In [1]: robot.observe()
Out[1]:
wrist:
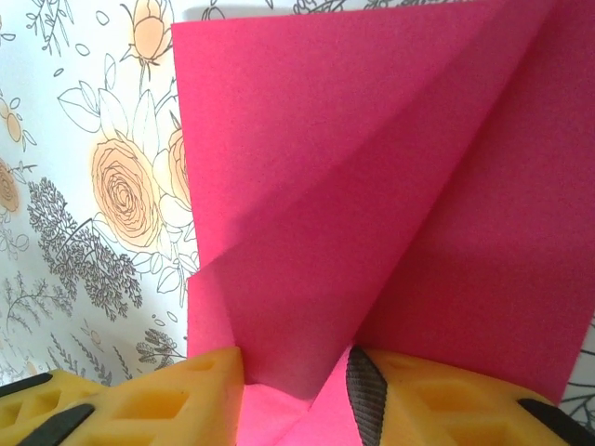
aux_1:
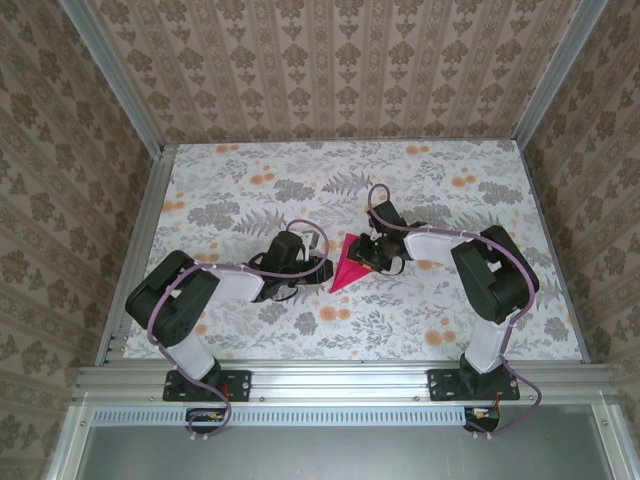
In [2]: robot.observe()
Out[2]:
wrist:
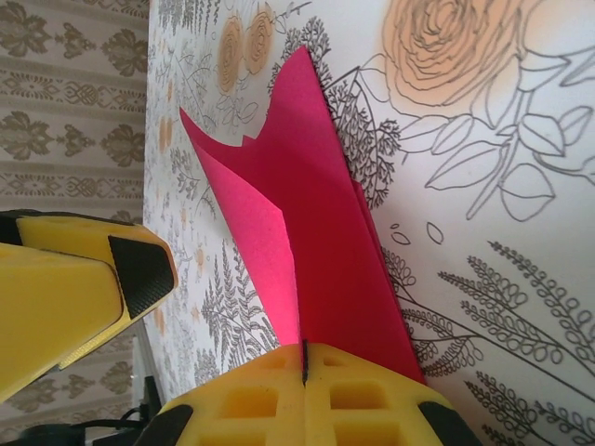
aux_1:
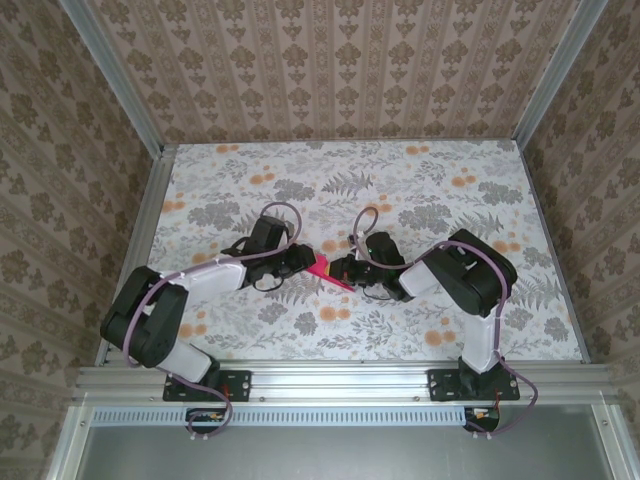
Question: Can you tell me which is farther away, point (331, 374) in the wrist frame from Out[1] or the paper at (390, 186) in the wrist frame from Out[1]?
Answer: Point (331, 374) in the wrist frame from Out[1]

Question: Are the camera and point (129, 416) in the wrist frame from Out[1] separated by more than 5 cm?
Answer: Yep

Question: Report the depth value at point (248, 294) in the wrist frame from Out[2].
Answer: 17.3 cm

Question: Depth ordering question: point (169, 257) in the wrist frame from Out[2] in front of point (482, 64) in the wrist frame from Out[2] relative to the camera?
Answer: Nope

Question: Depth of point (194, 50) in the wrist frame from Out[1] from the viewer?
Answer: 8.6 cm

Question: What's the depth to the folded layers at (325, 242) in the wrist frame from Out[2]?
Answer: 10.7 cm

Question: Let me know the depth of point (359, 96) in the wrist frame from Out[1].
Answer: 6.9 cm

